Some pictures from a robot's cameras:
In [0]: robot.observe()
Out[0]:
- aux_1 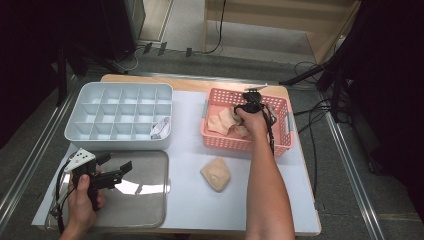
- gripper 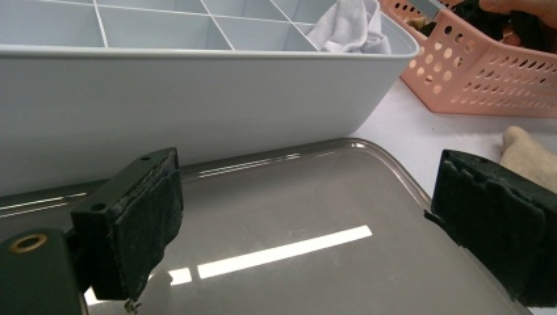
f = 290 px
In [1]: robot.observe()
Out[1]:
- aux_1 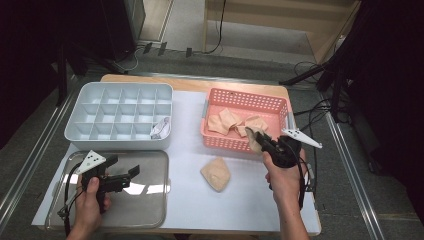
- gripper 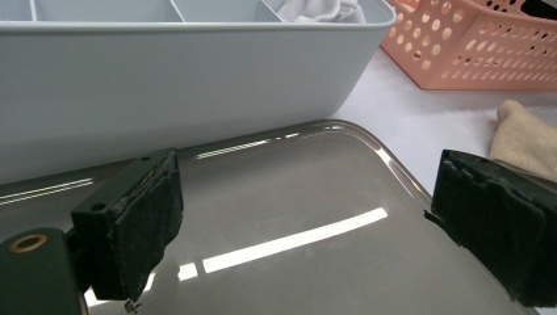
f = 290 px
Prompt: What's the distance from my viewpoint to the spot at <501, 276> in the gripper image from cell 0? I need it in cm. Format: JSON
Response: {"estimate_cm": 7.1}

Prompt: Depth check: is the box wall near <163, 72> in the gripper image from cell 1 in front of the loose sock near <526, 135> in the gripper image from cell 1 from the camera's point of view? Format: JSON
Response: {"estimate": true}

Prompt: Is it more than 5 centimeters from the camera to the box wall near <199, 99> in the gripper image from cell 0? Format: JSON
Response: {"estimate": true}

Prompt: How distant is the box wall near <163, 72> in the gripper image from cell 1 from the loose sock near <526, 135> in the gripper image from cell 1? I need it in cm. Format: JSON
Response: {"estimate_cm": 27.4}

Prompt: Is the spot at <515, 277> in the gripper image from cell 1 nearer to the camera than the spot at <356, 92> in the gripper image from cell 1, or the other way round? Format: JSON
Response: {"estimate": "spot at <515, 277> in the gripper image from cell 1"}

